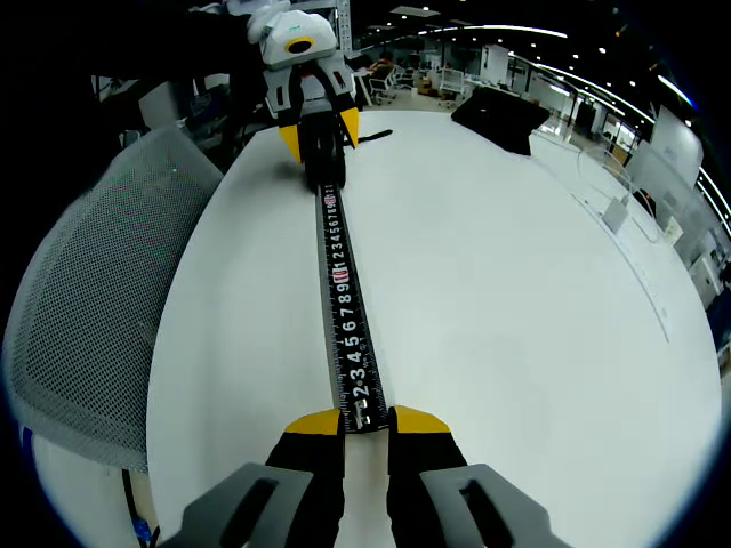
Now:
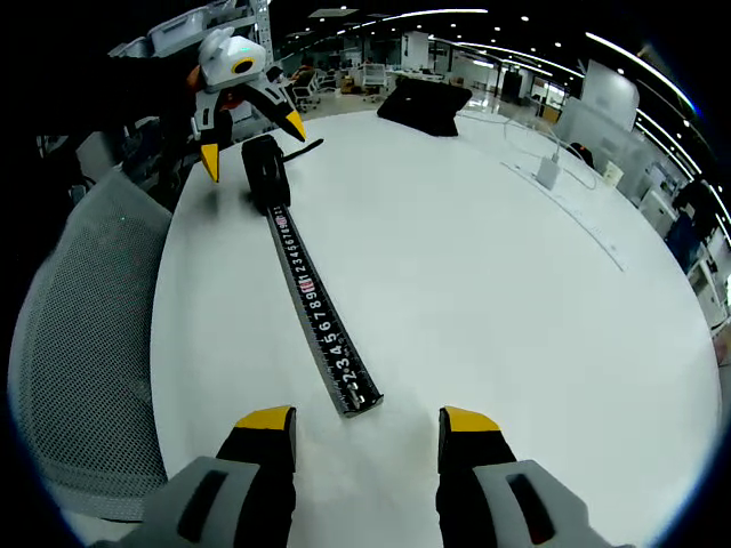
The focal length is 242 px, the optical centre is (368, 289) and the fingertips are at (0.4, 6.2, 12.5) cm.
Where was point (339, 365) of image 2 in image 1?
[353, 376]
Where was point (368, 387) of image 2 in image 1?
[379, 410]
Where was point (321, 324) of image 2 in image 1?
[345, 323]
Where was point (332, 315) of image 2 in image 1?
[361, 315]
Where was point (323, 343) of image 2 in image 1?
[342, 345]
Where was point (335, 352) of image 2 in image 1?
[352, 358]
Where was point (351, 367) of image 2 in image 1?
[366, 380]
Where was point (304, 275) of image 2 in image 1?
[340, 263]
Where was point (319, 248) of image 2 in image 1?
[364, 239]
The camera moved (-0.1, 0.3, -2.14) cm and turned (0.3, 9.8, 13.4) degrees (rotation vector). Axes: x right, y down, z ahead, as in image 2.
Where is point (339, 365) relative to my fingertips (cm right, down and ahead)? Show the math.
Same point in image 1: (353, 376)
Lens distortion: small
Corrected for the turn = (353, 376) rotated by (-0.3, -9.8, -13.4) degrees = (332, 385)
Shift in y = 385 - 365 = 20 px
Pixels from centre = 385 - 289 = 96 px
Depth = (focal length × move down - pixels from centre × move ahead) / shift = (242 × 0.3 - 96 × (-2.14)) / 20 = (72.6 - (-205.44)) / 20 = 278.04 / 20 = 13.9 cm
Right of the camera = (x - centre x) × depth / focal length = (339 - 368) × 13.9 / 242 = -1.7 cm
Down from the camera = (y - centre y) × depth / focal length = (365 - 289) × 13.9 / 242 = 4.4 cm
Offset = (right, down, depth) - fingertips = (-1.7, 4.4, 13.9) - (0.4, 6.2, 12.5) = (-2.1, -1.8, 1.4) cm
Is that point where the fingertips would close? maybe
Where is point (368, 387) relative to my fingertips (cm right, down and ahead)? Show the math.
Same point in image 1: (379, 410)
Lens distortion: too large to triangulate
Depth by eye ≈ 13.9 cm
Right of the camera ≈ 0.0 cm
Down from the camera ≈ 6.0 cm
Offset = (right, down, depth) - fingertips = (0.0, 6.0, 13.9) - (0.4, 6.2, 12.5) = (-0.4, -0.2, 1.4) cm
Is that point where the fingertips would close? maybe
